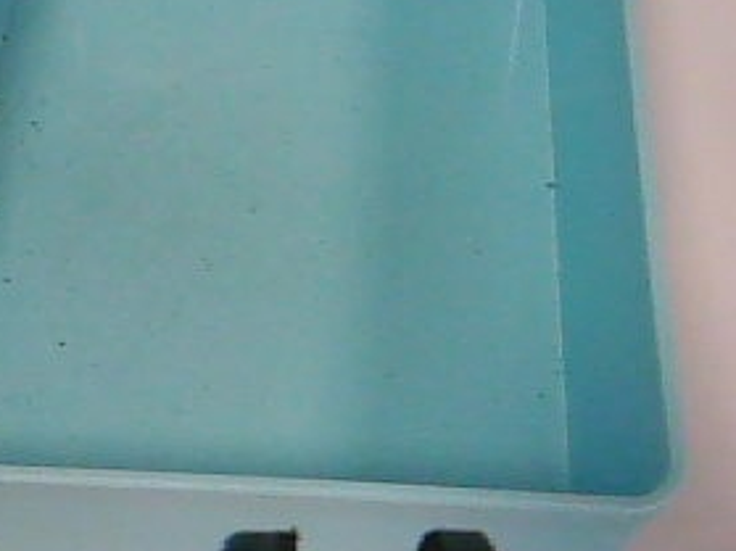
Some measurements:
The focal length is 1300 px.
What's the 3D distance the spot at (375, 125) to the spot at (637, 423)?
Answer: That's roughly 19.9 centimetres.
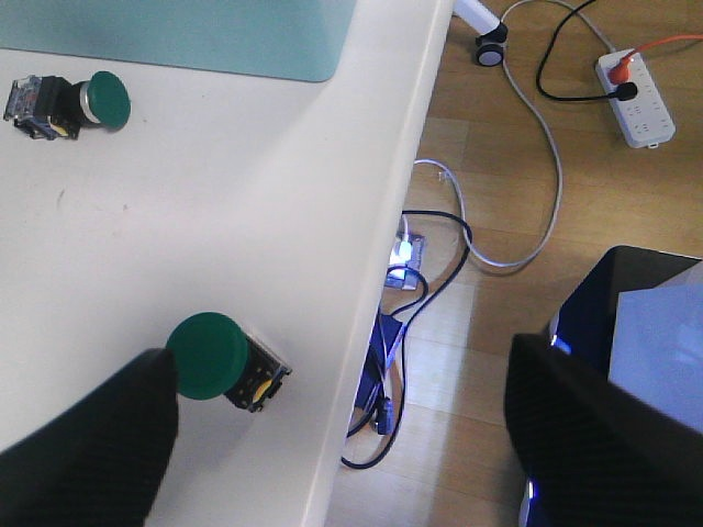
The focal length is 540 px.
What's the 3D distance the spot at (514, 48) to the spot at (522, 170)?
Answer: That's roughly 30.0 centimetres.
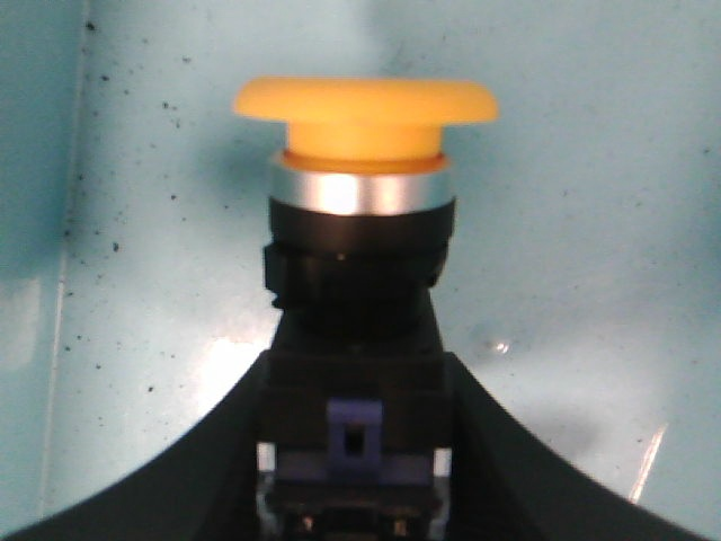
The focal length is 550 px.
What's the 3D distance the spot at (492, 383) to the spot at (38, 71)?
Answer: That's roughly 13.1 centimetres.
